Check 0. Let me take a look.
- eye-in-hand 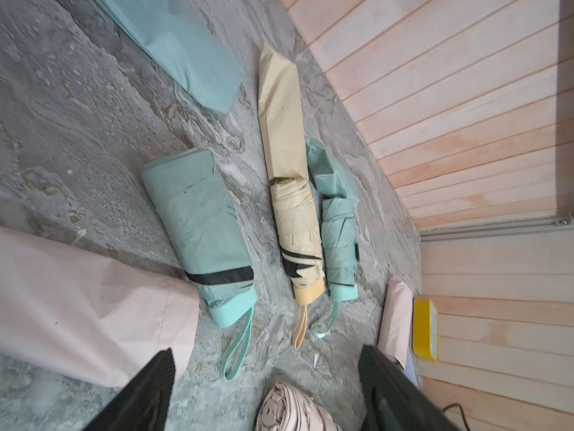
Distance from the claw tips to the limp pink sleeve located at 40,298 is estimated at 0.132 metres.
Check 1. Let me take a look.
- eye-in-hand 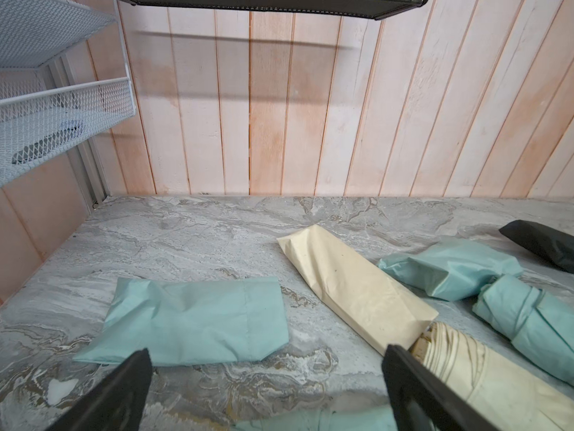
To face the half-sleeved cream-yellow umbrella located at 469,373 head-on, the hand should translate 0.141 metres to the right and 0.077 metres down.
